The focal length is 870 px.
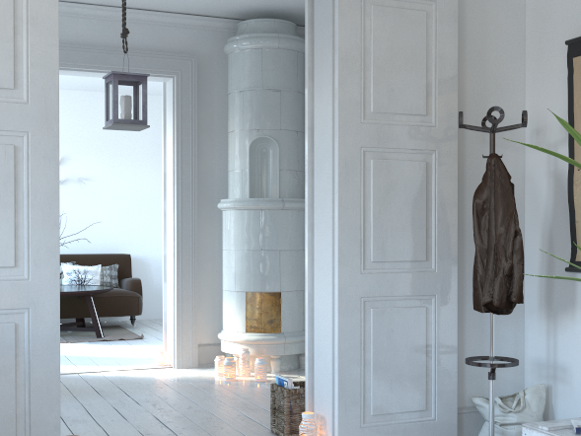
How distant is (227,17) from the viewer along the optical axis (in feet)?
23.3

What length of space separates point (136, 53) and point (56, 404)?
3.84 m

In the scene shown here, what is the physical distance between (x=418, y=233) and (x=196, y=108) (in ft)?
10.6

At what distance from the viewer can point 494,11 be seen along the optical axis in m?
4.58

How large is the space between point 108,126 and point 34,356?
199cm

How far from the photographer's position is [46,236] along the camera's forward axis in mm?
3625

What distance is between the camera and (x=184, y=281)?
6.99m

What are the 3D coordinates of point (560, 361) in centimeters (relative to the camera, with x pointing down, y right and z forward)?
(72, 136, 434)

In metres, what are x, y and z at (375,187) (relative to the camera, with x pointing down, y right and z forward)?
(-0.14, 0.41, 4.20)

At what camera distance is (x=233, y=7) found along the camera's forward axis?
22.2 feet

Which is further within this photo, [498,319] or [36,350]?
[498,319]

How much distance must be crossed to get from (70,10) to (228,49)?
3.99ft

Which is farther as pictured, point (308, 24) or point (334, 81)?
point (308, 24)

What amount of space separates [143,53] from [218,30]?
67 centimetres

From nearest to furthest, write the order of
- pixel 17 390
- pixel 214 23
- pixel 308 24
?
pixel 17 390
pixel 308 24
pixel 214 23

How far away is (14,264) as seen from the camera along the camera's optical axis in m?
3.55

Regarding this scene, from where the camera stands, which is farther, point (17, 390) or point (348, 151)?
point (348, 151)

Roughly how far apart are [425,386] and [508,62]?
5.73 feet

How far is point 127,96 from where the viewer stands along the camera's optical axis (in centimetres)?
521

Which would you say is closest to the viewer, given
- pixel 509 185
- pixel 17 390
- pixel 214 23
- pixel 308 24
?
pixel 17 390

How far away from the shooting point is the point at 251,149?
679 centimetres

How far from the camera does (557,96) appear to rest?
4399mm

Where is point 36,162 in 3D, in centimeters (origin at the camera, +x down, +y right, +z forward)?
(-23, -104, 361)
